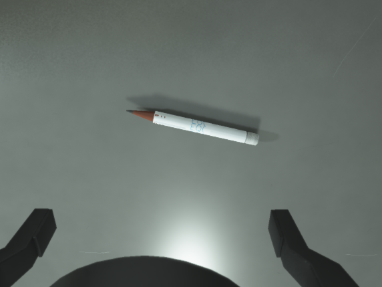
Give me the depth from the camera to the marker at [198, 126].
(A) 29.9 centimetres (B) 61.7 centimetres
A
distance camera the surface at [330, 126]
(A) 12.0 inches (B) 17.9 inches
A
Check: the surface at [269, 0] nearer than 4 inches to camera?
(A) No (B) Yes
A
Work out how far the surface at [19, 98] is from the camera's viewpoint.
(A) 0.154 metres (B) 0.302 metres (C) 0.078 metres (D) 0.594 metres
B
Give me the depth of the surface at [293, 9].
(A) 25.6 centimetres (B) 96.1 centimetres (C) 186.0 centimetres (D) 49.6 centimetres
A
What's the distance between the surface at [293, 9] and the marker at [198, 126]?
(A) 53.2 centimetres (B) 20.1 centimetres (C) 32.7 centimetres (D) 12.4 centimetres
D
